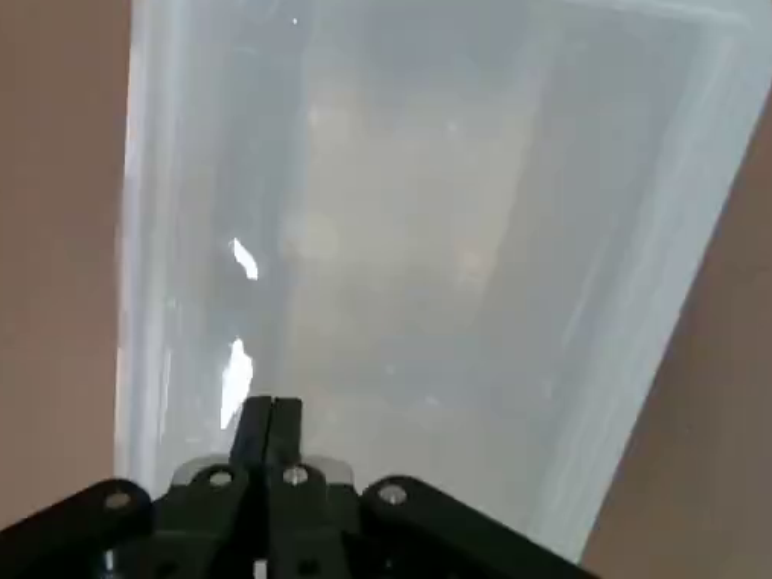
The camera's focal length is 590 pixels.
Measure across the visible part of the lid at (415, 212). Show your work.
True span ≈ 16.7 cm
Edges: (126, 166), (699, 259)
Span in pixels = sqrt((699 - 126)^2 + (259 - 166)^2) = 580 px
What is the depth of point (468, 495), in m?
0.300
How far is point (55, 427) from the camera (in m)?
0.335
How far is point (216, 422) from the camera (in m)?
0.295
